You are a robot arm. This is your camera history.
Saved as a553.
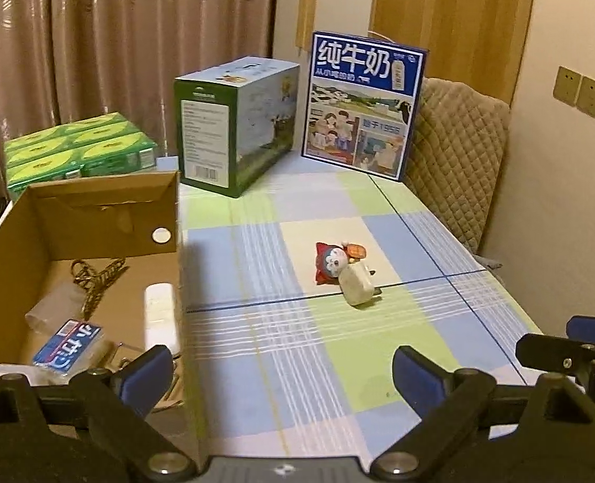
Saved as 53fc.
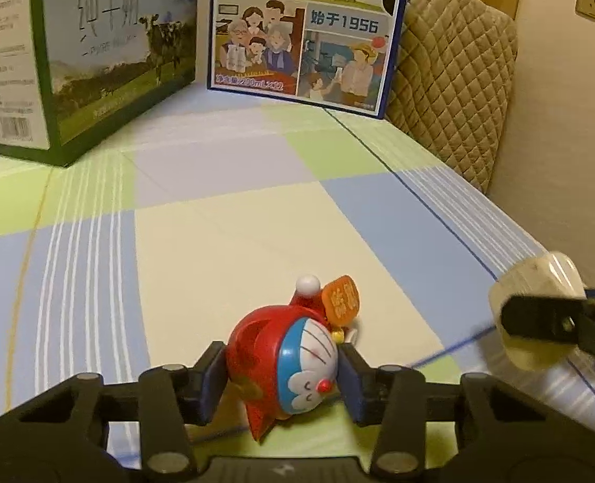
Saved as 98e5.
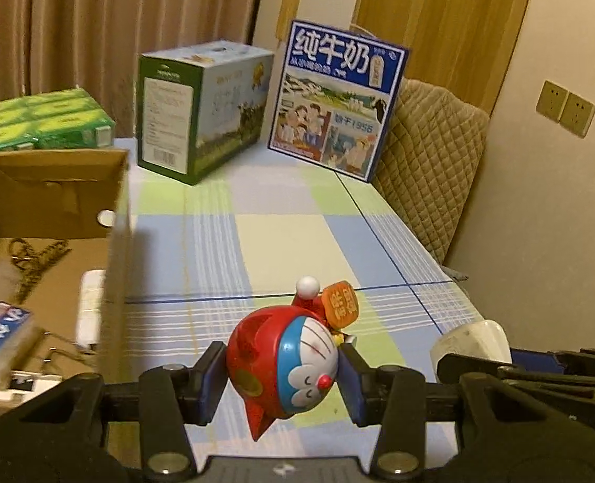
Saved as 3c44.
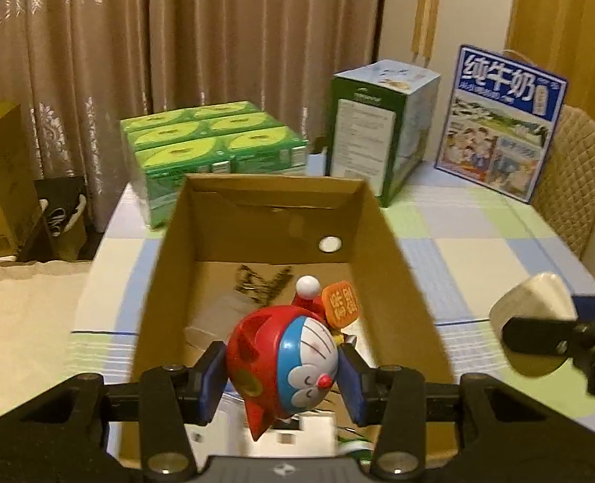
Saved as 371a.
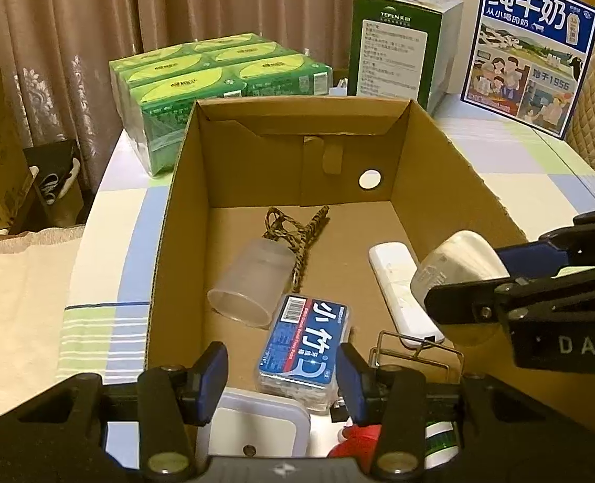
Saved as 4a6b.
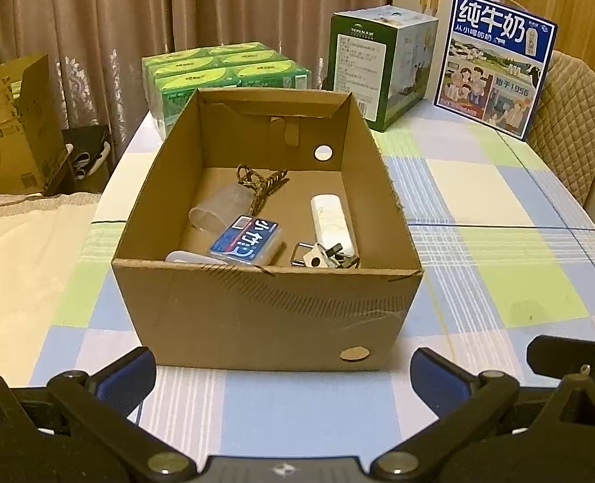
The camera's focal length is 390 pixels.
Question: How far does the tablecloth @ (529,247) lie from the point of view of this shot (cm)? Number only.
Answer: 48

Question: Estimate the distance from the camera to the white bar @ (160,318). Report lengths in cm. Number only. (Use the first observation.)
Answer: 42

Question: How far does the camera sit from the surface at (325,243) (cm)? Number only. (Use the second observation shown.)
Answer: 25

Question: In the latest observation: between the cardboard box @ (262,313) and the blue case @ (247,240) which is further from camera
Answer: blue case

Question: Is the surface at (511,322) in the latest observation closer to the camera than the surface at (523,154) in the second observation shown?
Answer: Yes

